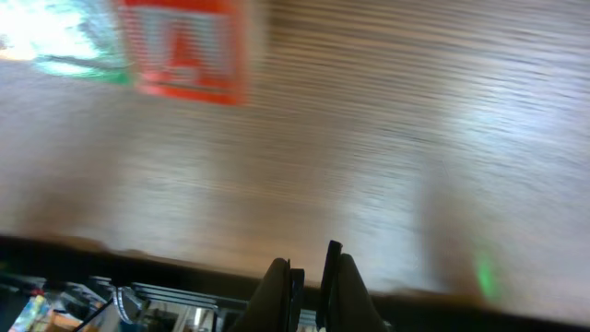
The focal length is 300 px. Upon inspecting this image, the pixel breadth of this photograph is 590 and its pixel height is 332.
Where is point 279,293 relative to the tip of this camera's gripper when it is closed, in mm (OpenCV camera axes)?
(-3, -6, -28)

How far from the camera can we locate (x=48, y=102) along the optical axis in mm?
140

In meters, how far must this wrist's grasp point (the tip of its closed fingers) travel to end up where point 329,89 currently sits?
0.069

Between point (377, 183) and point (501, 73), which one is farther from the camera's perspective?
point (377, 183)

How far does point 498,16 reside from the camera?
88mm

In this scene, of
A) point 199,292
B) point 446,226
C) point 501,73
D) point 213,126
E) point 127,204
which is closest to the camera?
point 501,73

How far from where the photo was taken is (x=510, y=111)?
4.43 inches

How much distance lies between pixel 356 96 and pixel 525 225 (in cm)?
13.3

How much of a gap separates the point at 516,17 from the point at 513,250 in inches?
6.32

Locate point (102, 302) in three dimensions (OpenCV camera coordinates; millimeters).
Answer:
(-201, 146, 315)

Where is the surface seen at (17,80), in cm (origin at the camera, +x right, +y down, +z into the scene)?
(-12.2, -3.8, 13.2)

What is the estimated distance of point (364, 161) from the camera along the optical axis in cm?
14.4

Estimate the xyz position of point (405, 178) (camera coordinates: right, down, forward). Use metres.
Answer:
(0.057, 0.007, 0.150)

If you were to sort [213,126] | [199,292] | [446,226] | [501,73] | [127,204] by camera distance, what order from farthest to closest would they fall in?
[199,292], [127,204], [446,226], [213,126], [501,73]

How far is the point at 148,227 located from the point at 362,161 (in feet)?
0.582

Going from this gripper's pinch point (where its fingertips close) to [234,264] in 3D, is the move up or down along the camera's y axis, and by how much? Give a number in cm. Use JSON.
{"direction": "down", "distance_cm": 5.4}

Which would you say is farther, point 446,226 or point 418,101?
point 446,226

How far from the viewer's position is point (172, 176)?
17.4cm

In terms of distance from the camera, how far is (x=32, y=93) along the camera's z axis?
0.448 feet

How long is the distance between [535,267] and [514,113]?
0.151m

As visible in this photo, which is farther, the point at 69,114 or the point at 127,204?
the point at 127,204

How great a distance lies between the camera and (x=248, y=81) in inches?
4.61

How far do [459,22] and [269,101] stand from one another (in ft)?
0.233

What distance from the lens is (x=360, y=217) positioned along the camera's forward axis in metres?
0.182

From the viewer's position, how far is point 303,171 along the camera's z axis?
15.5cm

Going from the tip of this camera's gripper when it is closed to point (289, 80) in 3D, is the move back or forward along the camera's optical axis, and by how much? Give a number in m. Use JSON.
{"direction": "forward", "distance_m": 0.020}
